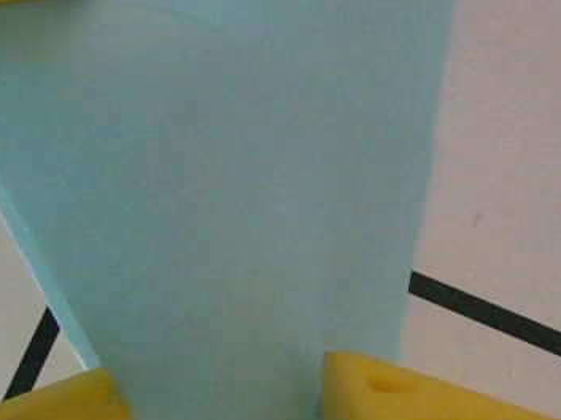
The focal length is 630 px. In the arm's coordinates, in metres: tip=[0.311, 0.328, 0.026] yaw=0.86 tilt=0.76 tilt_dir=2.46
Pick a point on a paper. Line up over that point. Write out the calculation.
Paper: at (240, 169)
Going straight down, the gripper lands at: (237, 386)
Error right in the picture ≈ 0.001 m
Error up in the picture ≈ 0.037 m
Picture right, in the arm's axes = (cos(yaw), sin(yaw)) = (cos(0.86), sin(0.86)) = (0.652, 0.758)
Picture up, in the arm's axes = (-sin(yaw), cos(yaw)) = (-0.758, 0.652)
Move = error right * picture right + error up * picture up = 0.001 * (0.652, 0.758) + 0.037 * (-0.758, 0.652) = (-0.027, 0.025) m
New position = tip + move = (0.311, 0.328) + (-0.027, 0.025) = (0.284, 0.353) m
Length of the move = sqrt((-0.027)^2 + 0.025^2) = 0.037 m
Already lined up (within 0.02 m)? 0.037 >= 0.02, so no
